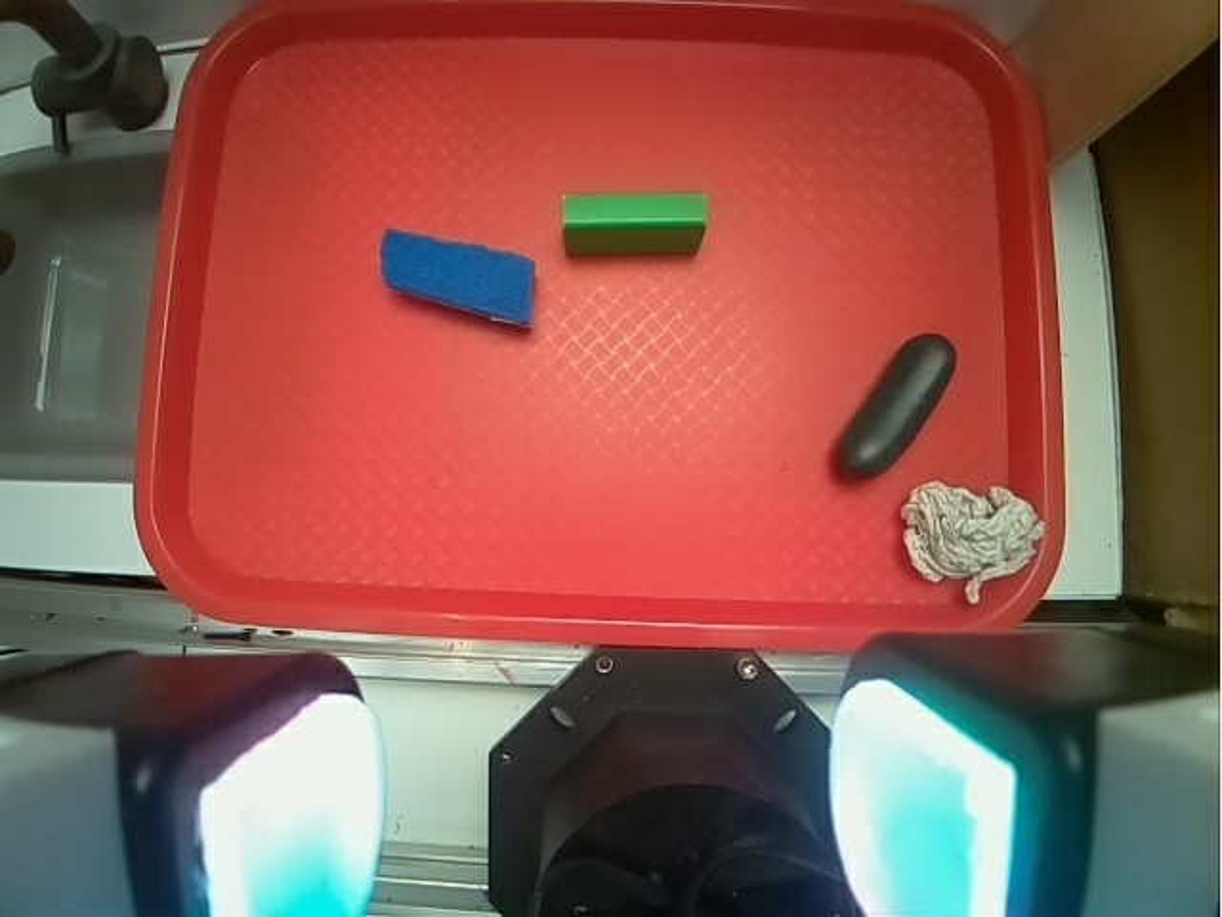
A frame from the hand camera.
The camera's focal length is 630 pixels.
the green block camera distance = 26.5 centimeters
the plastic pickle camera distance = 26.2 centimeters
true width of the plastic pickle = 2.6 centimeters
